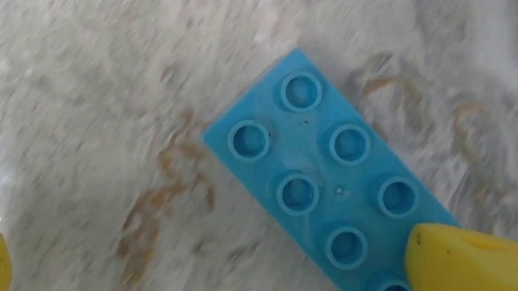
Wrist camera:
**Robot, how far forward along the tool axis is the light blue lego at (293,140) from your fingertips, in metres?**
0.016 m or so.

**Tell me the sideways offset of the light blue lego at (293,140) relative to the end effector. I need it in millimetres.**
21 mm right, more or less.

